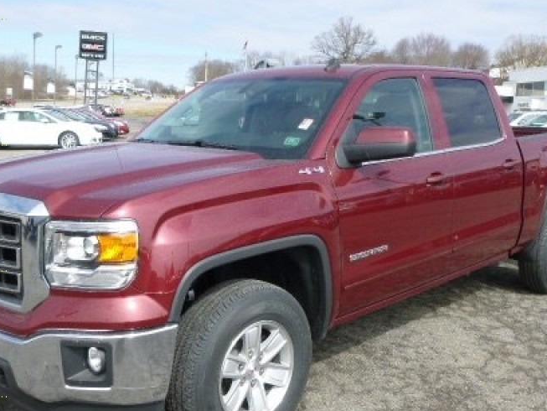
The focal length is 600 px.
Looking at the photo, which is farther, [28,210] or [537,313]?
[537,313]

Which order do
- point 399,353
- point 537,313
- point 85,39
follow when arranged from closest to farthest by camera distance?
point 399,353 < point 537,313 < point 85,39

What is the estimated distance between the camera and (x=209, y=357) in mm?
2586

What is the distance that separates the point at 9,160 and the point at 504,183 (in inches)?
133

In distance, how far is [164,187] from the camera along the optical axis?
2542mm

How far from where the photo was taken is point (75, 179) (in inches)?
105

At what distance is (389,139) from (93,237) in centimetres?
157

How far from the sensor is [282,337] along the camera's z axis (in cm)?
296

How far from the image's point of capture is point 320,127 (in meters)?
3.28

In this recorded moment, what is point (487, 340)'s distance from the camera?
169 inches

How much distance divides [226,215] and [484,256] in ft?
8.39

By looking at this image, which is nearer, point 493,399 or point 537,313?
point 493,399

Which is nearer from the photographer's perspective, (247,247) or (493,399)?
(247,247)

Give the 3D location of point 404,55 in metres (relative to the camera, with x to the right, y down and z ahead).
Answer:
(17.08, -19.58, 77.61)

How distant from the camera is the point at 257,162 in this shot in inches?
118

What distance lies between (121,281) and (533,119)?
1040 inches

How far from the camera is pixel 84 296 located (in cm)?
241

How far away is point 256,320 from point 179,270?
1.66 feet

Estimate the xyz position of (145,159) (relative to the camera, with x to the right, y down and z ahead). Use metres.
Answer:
(-0.67, -0.24, 3.09)

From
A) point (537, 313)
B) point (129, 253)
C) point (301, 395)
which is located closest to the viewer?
point (129, 253)

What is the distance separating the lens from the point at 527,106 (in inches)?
2198

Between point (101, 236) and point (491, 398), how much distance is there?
2395 millimetres

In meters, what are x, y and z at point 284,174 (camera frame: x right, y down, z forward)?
(0.05, -0.15, 2.92)
